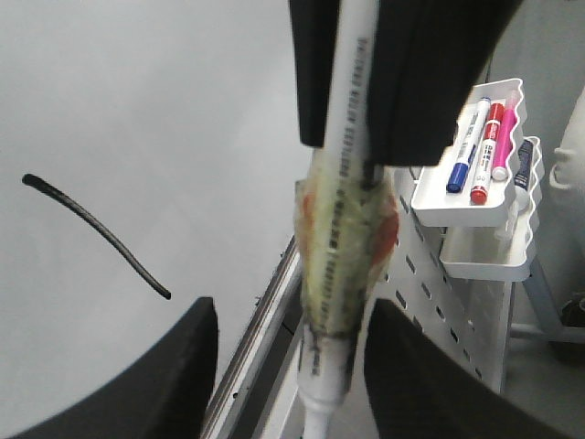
From the fingertips, the distance to the white tray at 437,208 comes to 35 centimeters.
Ignoring sideways offset, the pen at 455,183 is ahead of the fingertips along the tool axis by 33 centimeters.
To grasp the pen at 455,183, the jaws have to slide right.
